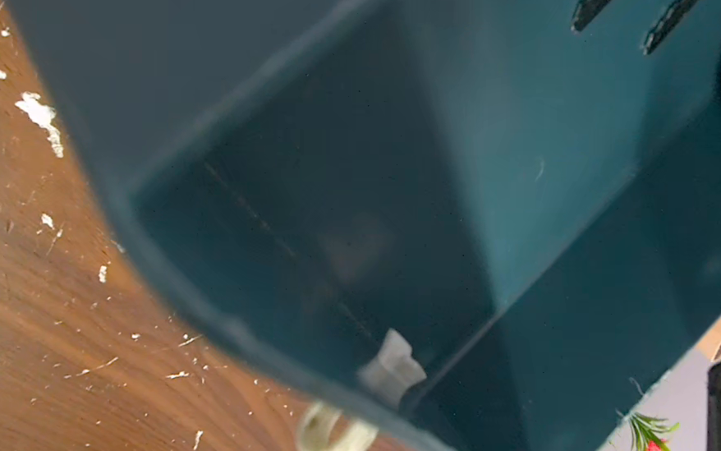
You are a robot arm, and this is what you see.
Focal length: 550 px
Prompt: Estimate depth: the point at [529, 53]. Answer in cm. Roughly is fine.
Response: 15cm or so.

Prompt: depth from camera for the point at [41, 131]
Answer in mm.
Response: I'd say 232mm.

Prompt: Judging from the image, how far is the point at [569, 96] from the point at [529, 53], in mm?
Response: I'd say 27mm.

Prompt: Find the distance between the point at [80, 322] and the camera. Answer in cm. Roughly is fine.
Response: Its depth is about 29cm.

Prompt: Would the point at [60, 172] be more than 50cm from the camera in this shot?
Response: No

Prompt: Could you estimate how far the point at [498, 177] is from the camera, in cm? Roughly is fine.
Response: Depth: 17cm.

